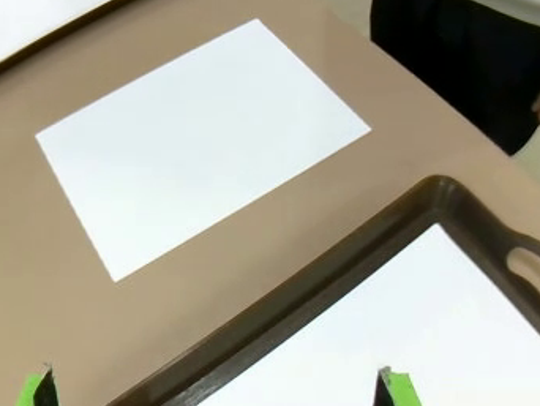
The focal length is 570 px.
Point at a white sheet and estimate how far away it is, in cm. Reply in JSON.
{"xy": [217, 128], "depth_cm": 58.1}
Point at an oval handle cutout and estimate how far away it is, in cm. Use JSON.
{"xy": [525, 263], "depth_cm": 45.7}
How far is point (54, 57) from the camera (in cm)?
66.7
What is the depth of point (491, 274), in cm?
46.2
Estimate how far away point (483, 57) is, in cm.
70.2
